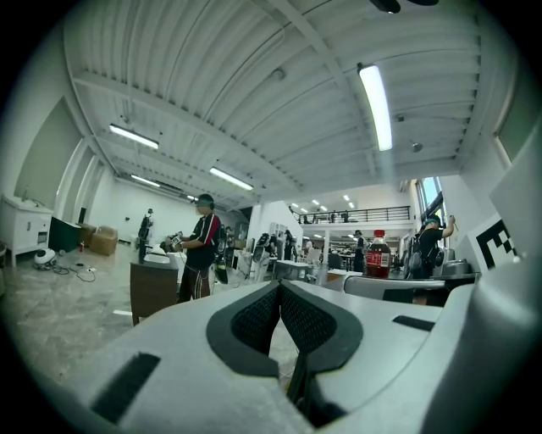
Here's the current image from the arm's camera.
1. What's the straight distance from the point at [290, 143] over to the bottle at pixel [378, 253]?
a) 494 centimetres b) 107 centimetres c) 230 centimetres
c
2. Estimate, in the real 3D scene, the distance from the point at [313, 226] to the point at [314, 192].
a) 105 centimetres b) 170 centimetres
b
3. How far off is the bottle at pixel [378, 253] from whoever took this picture?
a) 26 centimetres b) 46 centimetres
a
4. How far does the point at [314, 192] lie from the point of view of this shot?
a) 584 centimetres b) 320 centimetres c) 176 centimetres
b
5. Find the distance between the point at [353, 168] and the camera.
a) 239 centimetres b) 502 centimetres
a
